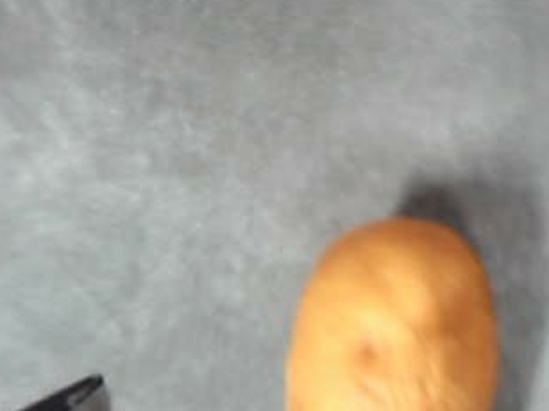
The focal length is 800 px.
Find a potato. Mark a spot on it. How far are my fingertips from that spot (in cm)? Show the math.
Where the fingertips would meet: pixel (396, 397), depth ≈ 13.4 cm
Potato: pixel (392, 360), depth ≈ 21.5 cm
Forward = object depth − fingertip depth = 21.5 − 13.4 = 8.1 cm
Right of the fingertips ≈ -0.1 cm
Down from the fingertips ≈ 0.6 cm
Total distance = √(forward² + right² + down²) = √(8.1² + (-0.1)² + 0.6²) = 8.1 cm
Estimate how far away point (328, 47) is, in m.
0.27
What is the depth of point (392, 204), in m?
0.27
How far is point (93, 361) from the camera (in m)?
0.33
